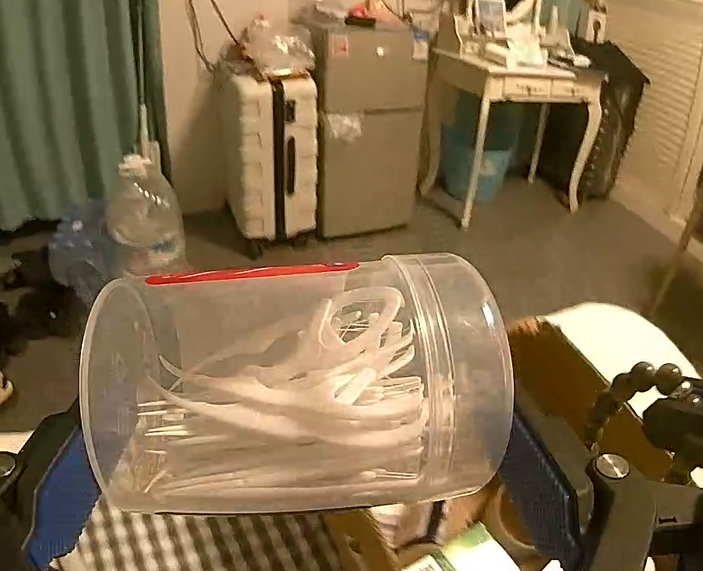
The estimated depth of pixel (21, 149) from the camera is 152.8 cm.
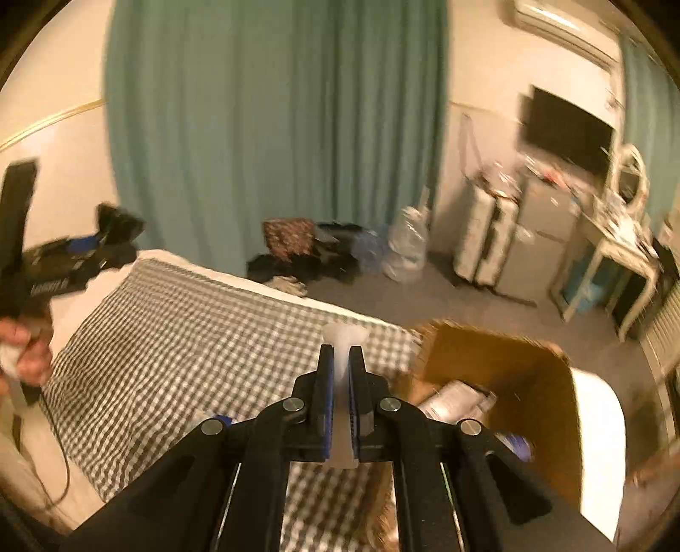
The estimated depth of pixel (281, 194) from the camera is 173.3 cm.
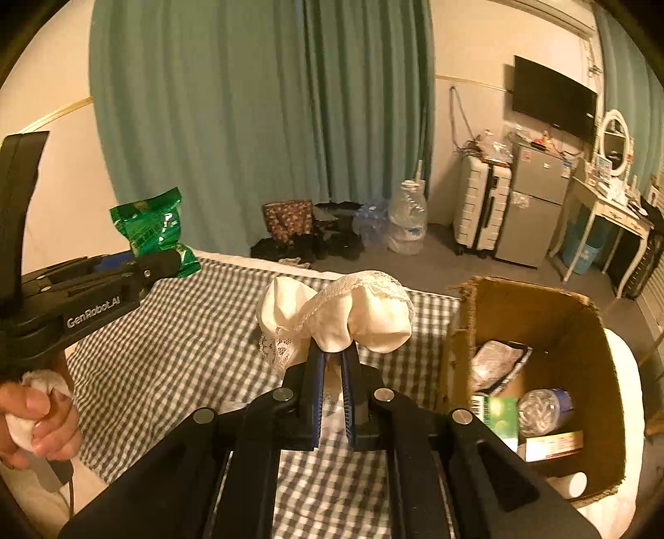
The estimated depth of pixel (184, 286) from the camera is 51.0 cm.
